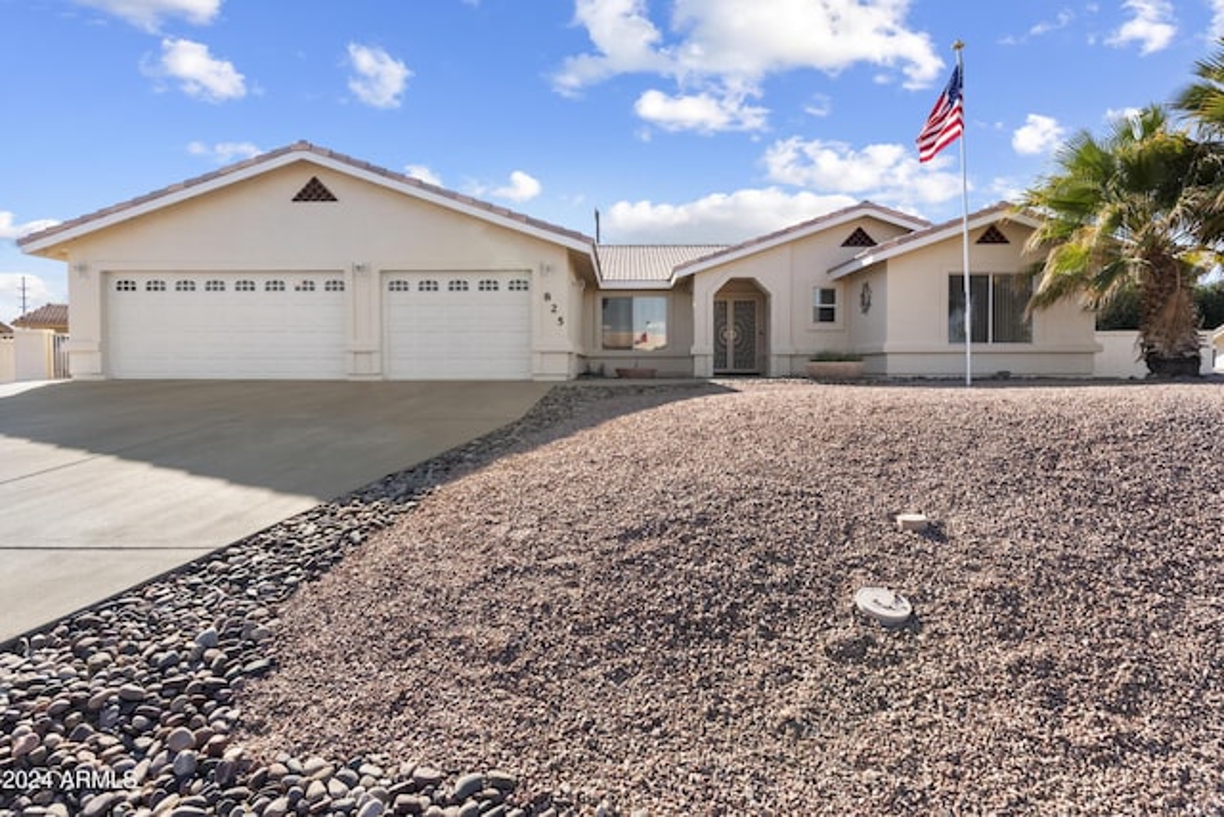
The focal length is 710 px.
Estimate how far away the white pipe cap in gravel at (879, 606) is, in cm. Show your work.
Endpoints: (856, 591), (912, 619)
True size ≈ 35.2 cm
Apparent size = √((912 − 856)² + (619 − 591)²) = 63 px
Depth = focal length × true size / apparent size = 710 × 35.2 / 63 = 396.7 cm
